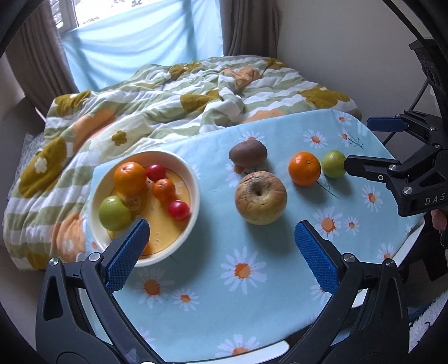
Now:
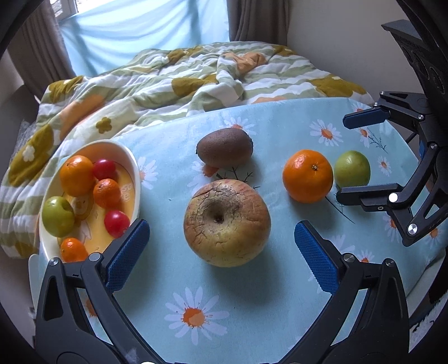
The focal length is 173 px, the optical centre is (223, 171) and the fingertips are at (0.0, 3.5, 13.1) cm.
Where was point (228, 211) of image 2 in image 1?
[264, 187]
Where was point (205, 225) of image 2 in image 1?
[252, 196]
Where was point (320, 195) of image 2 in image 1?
[313, 179]
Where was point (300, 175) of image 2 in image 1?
[299, 167]
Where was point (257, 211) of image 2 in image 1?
[280, 186]
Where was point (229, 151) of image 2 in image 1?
[254, 156]
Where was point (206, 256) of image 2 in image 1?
[255, 215]
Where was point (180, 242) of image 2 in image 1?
[227, 217]
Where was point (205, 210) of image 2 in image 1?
[250, 188]
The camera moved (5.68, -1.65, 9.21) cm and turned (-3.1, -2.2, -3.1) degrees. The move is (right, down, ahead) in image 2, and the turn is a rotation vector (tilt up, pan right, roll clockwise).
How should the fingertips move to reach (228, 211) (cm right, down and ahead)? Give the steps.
Same point in image 1: (264, 187)
Lens distortion: small
Corrected for the turn = (264, 187) rotated by (3.1, 2.2, 3.1) degrees = (270, 180)
Parallax in x = 270 - 228 = 42 px
Pixels from centre = 270 - 223 = 47 px
Depth = (focal length * move right - pixels from centre * move ahead) / parallax = (173 * 5.68 - 47 * 9.21) / 42 = (982.64 - 432.87) / 42 = 549.77 / 42 = 13.1 cm
Right of the camera = (x - centre x) * depth / focal length = (228 - 223) * 13.1 / 173 = 0.4 cm
Down from the camera = (y - centre y) * depth / focal length = (211 - 171) * 13.1 / 173 = 3.0 cm
From the fingertips = (right, down, depth) - fingertips = (0.4, 3.0, 13.1) - (0.0, 3.5, 13.1) = (0.4, -0.5, 0.0) cm
If I closed now, would that point be between the fingertips? yes
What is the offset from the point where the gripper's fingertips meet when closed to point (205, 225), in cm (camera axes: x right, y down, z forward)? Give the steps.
Same point in image 1: (252, 196)
Lens distortion: small
Corrected for the turn = (252, 196) rotated by (3.1, 2.2, 3.1) degrees = (258, 188)
Parallax in x = 258 - 205 = 53 px
Pixels from centre = 258 - 223 = 35 px
Depth = (focal length * move right - pixels from centre * move ahead) / parallax = (173 * 5.68 - 35 * 9.21) / 53 = (982.64 - 322.35) / 53 = 660.29 / 53 = 12.5 cm
Right of the camera = (x - centre x) * depth / focal length = (205 - 223) * 12.5 / 173 = -1.3 cm
Down from the camera = (y - centre y) * depth / focal length = (225 - 171) * 12.5 / 173 = 3.9 cm
From the fingertips = (right, down, depth) - fingertips = (-1.3, 3.9, 12.5) - (0.0, 3.5, 13.1) = (-1.3, 0.4, -0.6) cm
If I closed now, would that point be between the fingertips? yes
